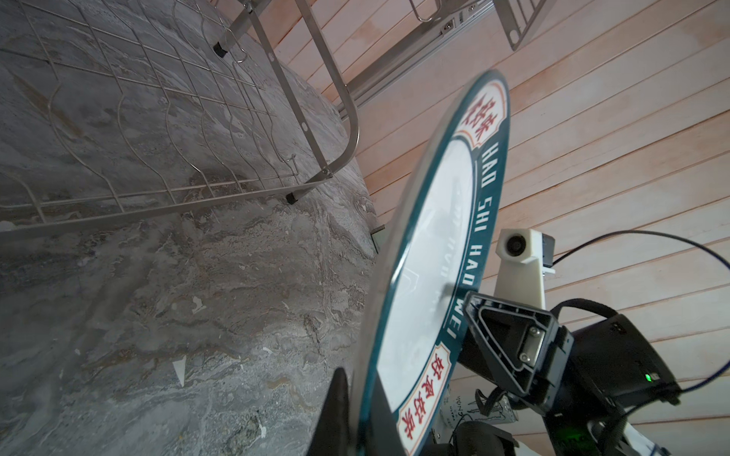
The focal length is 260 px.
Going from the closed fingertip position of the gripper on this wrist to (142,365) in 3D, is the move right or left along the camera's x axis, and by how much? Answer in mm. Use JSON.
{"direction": "left", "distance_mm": 152}

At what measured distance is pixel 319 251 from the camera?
1.355ft

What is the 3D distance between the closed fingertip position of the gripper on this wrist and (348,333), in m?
0.318

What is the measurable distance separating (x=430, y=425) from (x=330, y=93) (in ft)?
2.510

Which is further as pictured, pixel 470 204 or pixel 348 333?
pixel 348 333

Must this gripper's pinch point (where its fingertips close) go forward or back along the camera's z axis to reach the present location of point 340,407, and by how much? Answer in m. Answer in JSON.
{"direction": "back", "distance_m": 0.022}

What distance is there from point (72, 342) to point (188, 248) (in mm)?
97

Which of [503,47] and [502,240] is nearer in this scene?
[502,240]

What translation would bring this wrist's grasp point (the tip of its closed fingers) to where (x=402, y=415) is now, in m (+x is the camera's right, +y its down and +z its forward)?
(0.028, 0.050, 0.060)

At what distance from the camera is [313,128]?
0.565 metres

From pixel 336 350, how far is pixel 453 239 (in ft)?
0.806

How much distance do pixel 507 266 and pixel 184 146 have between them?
356 millimetres

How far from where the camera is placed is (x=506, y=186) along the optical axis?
0.639 metres

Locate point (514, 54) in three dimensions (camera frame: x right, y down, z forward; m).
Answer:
(0.383, -0.412, 0.623)

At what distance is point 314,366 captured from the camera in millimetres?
315

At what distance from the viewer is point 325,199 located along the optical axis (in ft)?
1.612

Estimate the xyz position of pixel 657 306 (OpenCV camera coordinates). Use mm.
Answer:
(626, 139, 532)

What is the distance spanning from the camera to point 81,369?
0.514 feet

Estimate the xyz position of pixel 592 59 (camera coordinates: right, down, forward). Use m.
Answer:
(0.517, -0.363, 0.564)

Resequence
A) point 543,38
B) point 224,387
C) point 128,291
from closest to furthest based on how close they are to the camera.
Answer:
1. point 128,291
2. point 224,387
3. point 543,38

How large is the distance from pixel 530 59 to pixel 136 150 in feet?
2.589

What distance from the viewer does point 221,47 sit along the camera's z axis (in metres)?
0.373

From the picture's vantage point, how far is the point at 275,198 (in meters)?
0.371

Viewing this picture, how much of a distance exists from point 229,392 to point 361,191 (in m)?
0.526

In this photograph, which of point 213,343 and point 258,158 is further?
point 258,158

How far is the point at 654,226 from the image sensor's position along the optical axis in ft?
1.743

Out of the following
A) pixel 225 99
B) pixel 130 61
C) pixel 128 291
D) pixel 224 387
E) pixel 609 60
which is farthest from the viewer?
pixel 609 60
